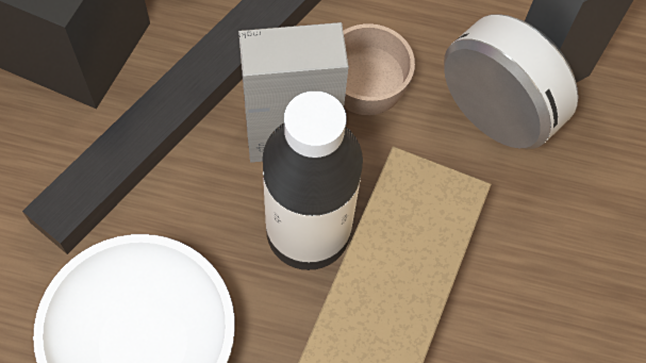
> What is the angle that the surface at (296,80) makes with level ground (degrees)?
90
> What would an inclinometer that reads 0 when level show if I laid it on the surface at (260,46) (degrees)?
0
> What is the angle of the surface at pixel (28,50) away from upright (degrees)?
0
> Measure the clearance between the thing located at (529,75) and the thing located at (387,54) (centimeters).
1.9
